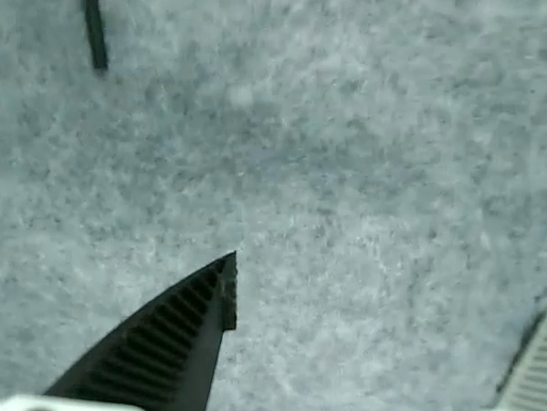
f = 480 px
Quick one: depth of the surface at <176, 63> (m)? 0.150
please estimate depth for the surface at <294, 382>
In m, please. 0.159
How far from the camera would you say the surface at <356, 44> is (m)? 0.147
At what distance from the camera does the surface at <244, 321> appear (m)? 0.158
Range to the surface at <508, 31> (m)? 0.145
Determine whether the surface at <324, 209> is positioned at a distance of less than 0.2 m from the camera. Yes
